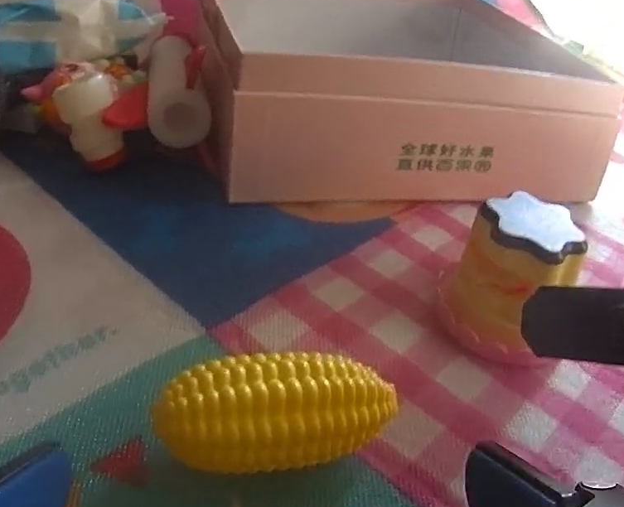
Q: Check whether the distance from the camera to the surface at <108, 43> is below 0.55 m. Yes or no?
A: Yes
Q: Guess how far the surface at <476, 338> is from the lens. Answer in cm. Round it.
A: 21 cm
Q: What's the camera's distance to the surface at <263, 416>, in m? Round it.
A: 0.14 m
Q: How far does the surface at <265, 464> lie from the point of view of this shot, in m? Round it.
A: 0.14 m
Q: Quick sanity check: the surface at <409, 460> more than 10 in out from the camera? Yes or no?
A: No
